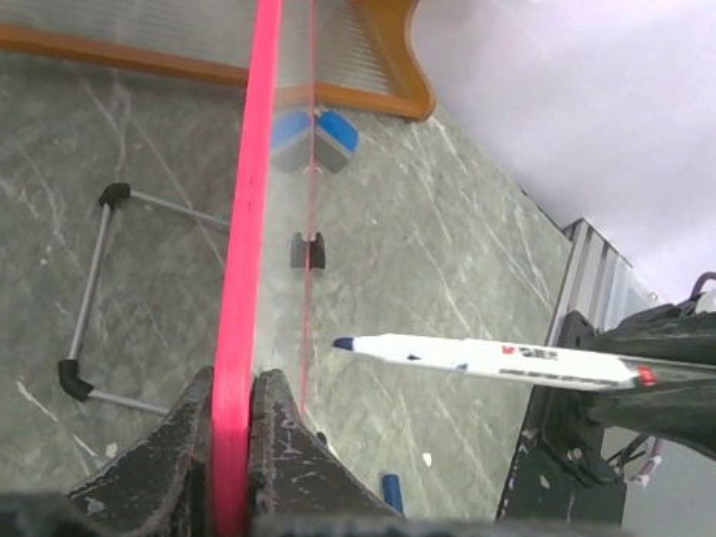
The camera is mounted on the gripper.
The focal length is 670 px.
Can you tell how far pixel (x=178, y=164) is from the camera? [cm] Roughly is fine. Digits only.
49

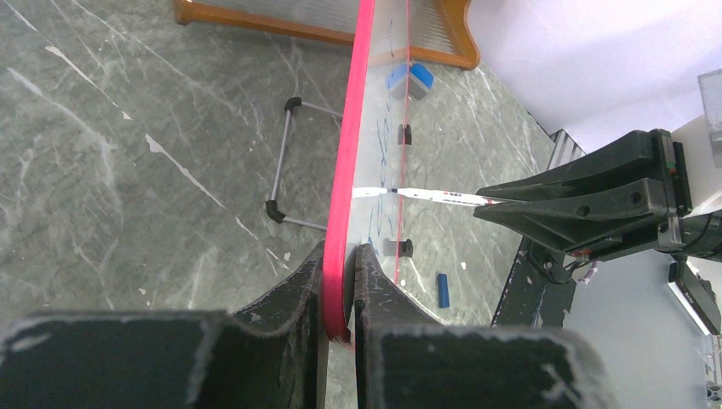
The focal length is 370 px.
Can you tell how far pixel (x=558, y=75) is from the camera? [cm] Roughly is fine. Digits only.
73

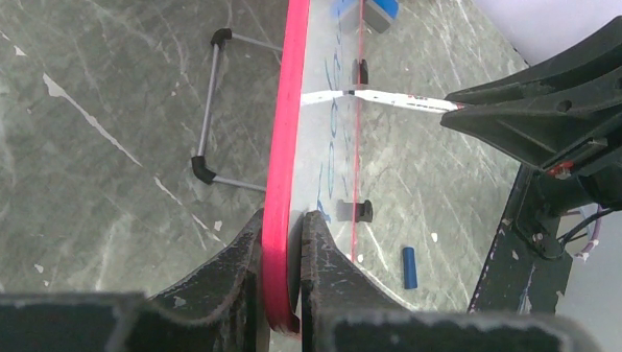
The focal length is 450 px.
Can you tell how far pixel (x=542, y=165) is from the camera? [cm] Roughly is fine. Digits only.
32

